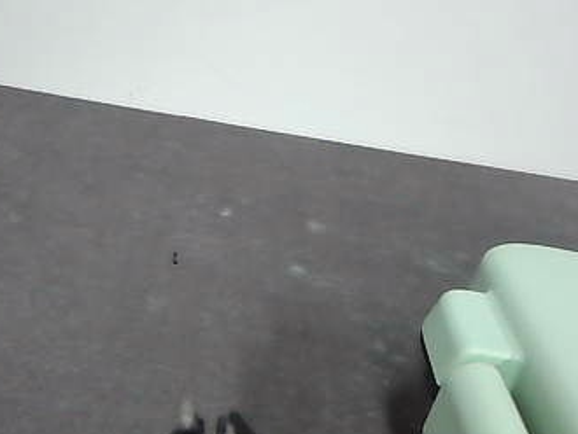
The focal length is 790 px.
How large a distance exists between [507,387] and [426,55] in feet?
1.527

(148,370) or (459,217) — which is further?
(459,217)

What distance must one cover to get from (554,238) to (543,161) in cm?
15.8

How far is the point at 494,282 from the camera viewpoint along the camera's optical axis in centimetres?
33.4

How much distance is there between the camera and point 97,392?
0.344 m

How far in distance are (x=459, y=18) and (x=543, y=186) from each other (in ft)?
0.540

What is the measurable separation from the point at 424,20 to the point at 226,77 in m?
0.174

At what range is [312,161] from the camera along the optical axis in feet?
2.200

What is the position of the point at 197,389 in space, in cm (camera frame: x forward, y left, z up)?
(36.0, 4.2, -7.9)

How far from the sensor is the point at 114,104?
713mm

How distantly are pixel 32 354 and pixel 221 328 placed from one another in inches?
3.94

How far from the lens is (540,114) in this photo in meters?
0.735

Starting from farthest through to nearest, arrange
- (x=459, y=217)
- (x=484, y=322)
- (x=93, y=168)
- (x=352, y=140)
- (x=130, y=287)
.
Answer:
1. (x=352, y=140)
2. (x=459, y=217)
3. (x=93, y=168)
4. (x=130, y=287)
5. (x=484, y=322)

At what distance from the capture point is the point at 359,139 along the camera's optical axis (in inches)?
29.06

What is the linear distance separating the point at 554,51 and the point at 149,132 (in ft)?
1.149

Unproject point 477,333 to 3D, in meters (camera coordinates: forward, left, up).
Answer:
(0.300, -0.069, -0.043)

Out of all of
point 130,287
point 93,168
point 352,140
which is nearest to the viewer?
point 130,287

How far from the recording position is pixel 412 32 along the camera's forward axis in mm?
697

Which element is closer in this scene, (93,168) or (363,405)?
(363,405)

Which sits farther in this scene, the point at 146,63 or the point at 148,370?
the point at 146,63

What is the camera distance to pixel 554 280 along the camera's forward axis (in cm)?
33.3

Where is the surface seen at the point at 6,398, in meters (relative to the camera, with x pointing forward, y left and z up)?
(0.328, 0.120, -0.077)

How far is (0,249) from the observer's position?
0.439 metres
